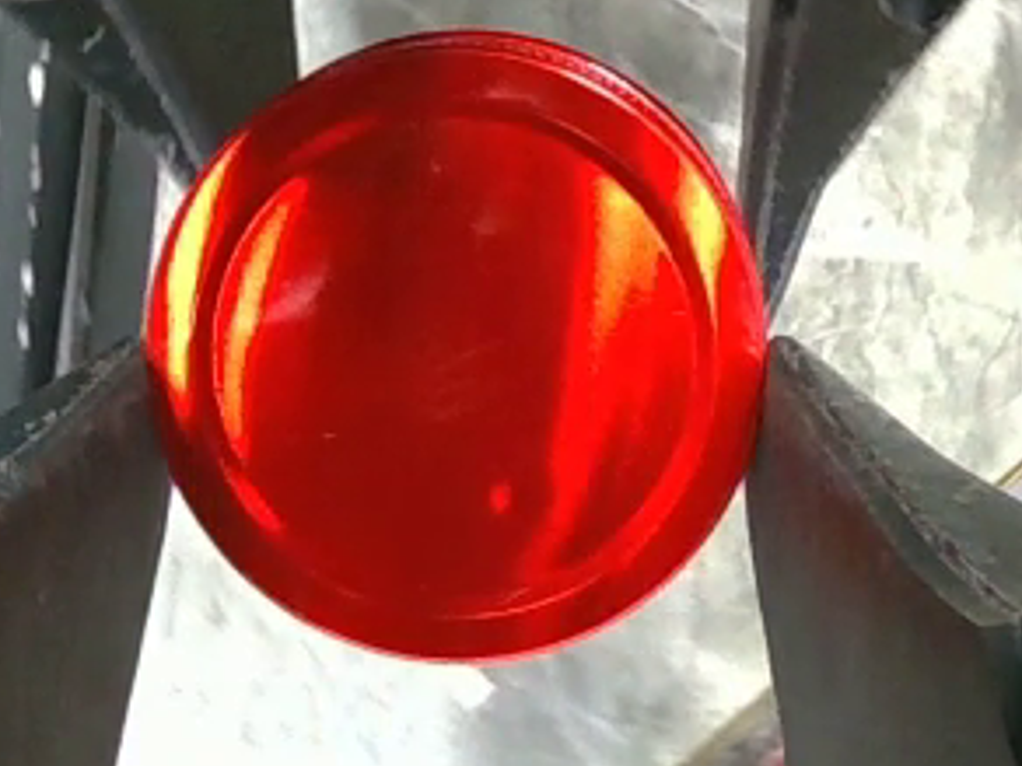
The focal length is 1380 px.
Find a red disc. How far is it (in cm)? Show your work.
Pixel: (456, 302)
Endpoints: (405, 38), (512, 652)
Size in the image = sqrt((512 - 405)**2 + (652 - 38)**2) = 623 px
Real size ~ 6.2 cm
Distance = focal length * real size / size in the image = 1380 * 6.2 / 623 = 13.7 cm
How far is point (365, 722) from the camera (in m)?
0.27
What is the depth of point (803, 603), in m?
0.12
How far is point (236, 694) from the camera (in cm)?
27.2
